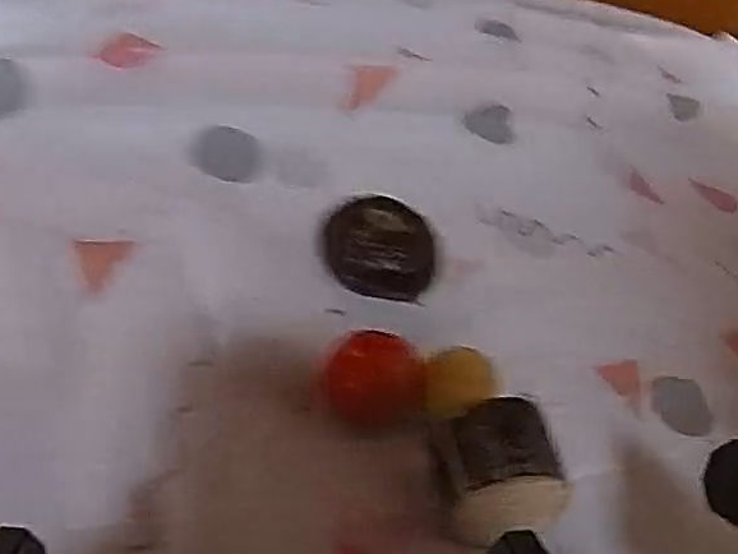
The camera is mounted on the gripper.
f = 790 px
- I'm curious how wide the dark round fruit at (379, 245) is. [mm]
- Maybe 42 mm.
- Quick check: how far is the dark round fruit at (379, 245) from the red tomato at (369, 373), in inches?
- About 2.3 in, straight-line.
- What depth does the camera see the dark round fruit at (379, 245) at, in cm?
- Depth: 25.9 cm.
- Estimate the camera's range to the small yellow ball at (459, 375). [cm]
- Roughly 22.3 cm.
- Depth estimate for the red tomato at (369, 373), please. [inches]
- Its depth is about 8.5 in.
